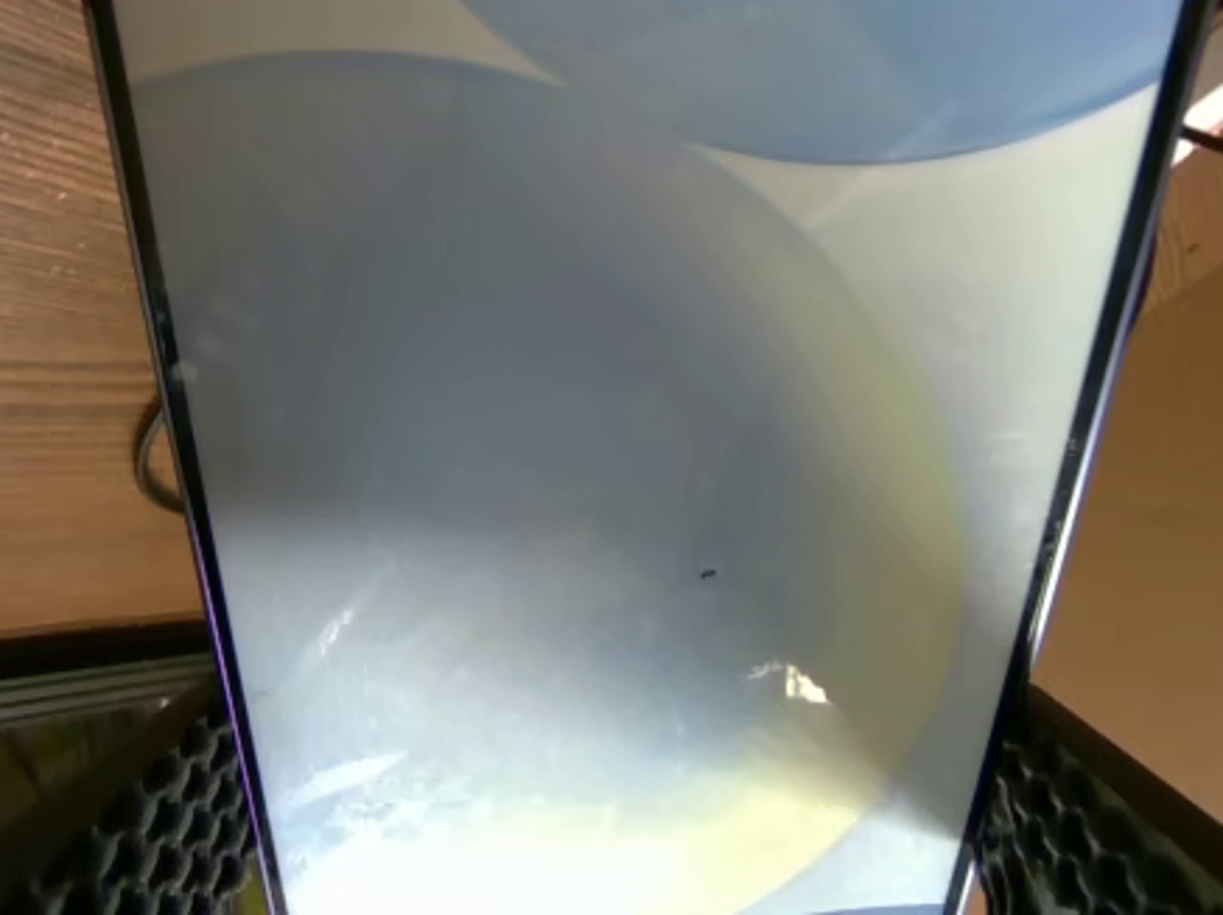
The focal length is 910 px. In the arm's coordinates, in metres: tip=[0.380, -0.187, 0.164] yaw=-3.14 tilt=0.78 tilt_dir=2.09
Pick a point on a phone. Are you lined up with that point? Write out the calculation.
Phone: at (639, 197)
Where the gripper would land if lowered vertically: (580, 734)
Offset right in the picture ≈ 0.017 m
Offset up in the picture ≈ 0.049 m
Picture right, in the arm's axes = (cos(yaw), sin(yaw)) = (cos(-3.14), sin(-3.14)) = (-1.000, -0.002)
Picture up, in the arm's axes = (-sin(yaw), cos(yaw)) = (0.002, -1.000)
Move = offset right · picture right + offset up · picture up = 0.017 · (-1.000, -0.002) + 0.049 · (0.002, -1.000) = (-0.017, -0.049) m
Goal = tip + move = (0.380, -0.187) + (-0.017, -0.049) = (0.363, -0.236) m
Distance to move = √((-0.017)² + (-0.049)²) = 0.052 m
Lined up (within 0.02 m)? 0.052 ≥ 0.02, so no
